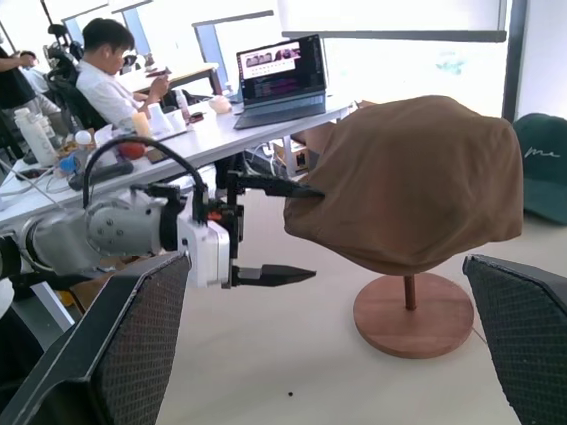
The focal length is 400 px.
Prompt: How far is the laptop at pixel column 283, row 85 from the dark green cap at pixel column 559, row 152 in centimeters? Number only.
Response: 95.6

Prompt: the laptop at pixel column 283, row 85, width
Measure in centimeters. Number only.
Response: 29.8

